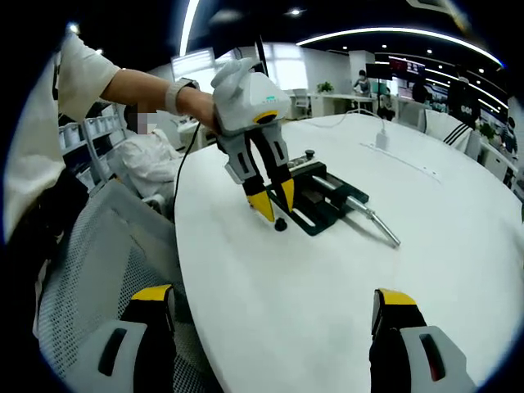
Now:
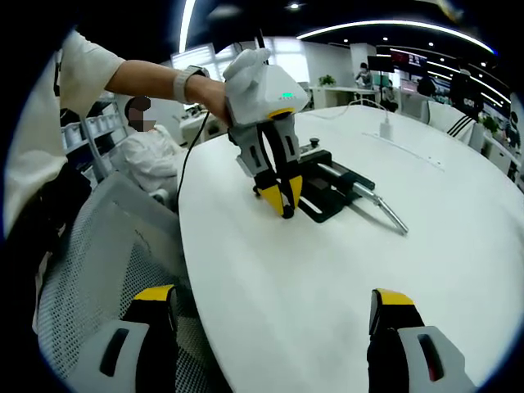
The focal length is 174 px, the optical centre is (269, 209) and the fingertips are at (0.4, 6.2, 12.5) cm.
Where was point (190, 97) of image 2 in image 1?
[181, 108]
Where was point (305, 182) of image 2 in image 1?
[299, 194]
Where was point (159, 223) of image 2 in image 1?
[155, 232]
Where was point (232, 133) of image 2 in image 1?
[221, 140]
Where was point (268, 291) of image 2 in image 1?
[262, 300]
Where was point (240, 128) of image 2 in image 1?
[228, 136]
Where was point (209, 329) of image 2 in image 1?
[204, 332]
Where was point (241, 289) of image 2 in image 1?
[235, 296]
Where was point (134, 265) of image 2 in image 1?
[131, 271]
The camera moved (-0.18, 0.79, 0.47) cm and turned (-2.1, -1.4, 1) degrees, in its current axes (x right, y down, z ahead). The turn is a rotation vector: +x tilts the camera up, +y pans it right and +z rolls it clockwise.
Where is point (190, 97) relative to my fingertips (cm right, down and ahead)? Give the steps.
In image 1: (181, 108)
Lens distortion: too large to triangulate
Estimated depth ≈ 19.3 cm
Right of the camera ≈ -11.4 cm
Down from the camera ≈ -16.1 cm
Offset = (right, down, depth) − fingertips = (-11.4, -16.1, 19.3) − (0.4, 6.2, 12.5) = (-11.8, -22.3, 6.8) cm
Between the fingers? no
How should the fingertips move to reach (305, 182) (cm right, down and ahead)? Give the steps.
In image 1: (299, 194)
Lens distortion: small
With the camera's turn undone = (299, 194) rotated by (2.1, 1.4, -1) degrees = (303, 187)
Parallax in y = 187 − 182 = 5 px, too small to triangulate
Estimated depth ≈ 26.6 cm
Right of the camera = (x − centre x) × depth / focal length = (305 − 269) × 26.6 / 174 = 5.5 cm
Down from the camera = (y − centre y) × depth / focal length = (182 − 209) × 26.6 / 174 = -4.1 cm
Offset = (right, down, depth) − fingertips = (5.5, -4.1, 26.6) − (0.4, 6.2, 12.5) = (5.1, -10.3, 14.1) cm
Between the fingers? no
